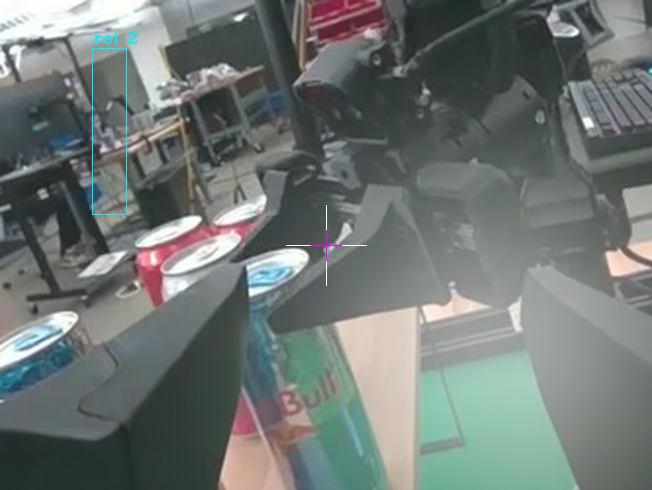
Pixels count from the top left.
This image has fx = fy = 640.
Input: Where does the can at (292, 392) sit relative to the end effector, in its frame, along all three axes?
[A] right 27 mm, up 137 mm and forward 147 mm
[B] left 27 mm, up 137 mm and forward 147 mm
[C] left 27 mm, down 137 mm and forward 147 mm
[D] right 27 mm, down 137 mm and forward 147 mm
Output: [C] left 27 mm, down 137 mm and forward 147 mm
